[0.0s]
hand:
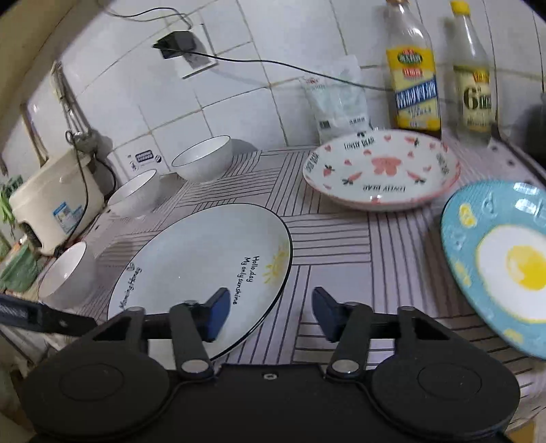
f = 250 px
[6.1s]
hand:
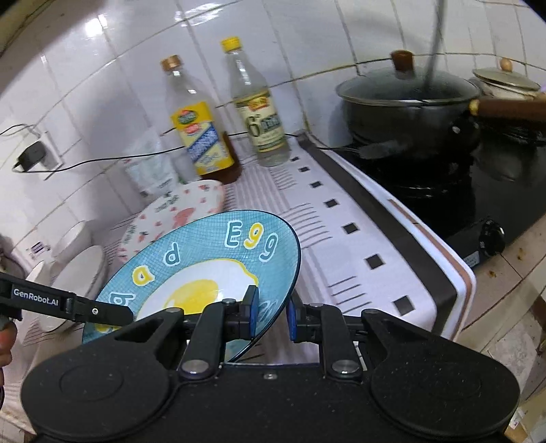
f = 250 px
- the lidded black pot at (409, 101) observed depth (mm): 248
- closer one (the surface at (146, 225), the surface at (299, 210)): surface at (299, 210)
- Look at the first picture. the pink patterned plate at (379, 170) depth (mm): 305
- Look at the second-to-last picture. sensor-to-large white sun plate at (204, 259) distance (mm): 267
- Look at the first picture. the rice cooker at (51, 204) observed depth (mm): 442
